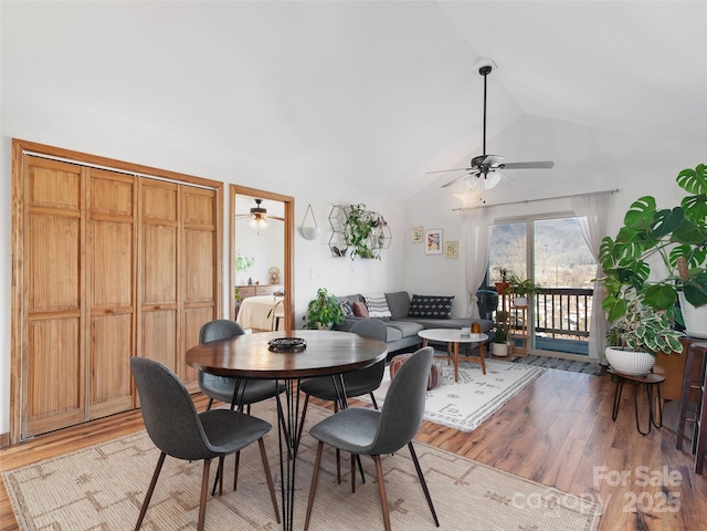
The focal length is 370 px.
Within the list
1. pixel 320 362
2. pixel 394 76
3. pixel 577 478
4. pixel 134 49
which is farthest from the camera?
pixel 394 76

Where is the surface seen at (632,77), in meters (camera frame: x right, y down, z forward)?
(2.15, -1.45, 2.83)

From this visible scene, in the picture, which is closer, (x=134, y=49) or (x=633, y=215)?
(x=134, y=49)

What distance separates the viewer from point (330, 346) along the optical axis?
2.11 meters

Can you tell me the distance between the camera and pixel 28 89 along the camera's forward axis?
2549 millimetres

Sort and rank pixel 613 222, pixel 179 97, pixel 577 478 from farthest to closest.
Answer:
pixel 613 222 → pixel 179 97 → pixel 577 478

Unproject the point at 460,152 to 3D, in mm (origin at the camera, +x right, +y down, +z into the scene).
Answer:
(1649, -1752, 5668)

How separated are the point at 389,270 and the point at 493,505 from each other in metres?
4.60

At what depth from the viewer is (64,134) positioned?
2795 millimetres

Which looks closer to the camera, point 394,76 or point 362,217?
point 394,76

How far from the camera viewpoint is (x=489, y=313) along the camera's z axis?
5.66 meters

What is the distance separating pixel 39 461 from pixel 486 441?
2945mm

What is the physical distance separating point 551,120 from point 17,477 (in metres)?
6.23

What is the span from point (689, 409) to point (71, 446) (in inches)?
181

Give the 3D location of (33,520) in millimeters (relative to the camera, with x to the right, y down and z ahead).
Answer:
(-1541, 1227, 1765)

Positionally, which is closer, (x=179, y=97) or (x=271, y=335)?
(x=271, y=335)

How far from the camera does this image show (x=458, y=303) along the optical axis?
5945 millimetres

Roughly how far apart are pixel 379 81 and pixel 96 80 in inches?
94.9

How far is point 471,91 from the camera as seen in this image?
429 centimetres

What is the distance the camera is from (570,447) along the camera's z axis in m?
2.50

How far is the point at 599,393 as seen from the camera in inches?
144

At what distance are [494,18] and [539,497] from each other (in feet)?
10.7

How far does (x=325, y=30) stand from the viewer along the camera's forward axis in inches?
116
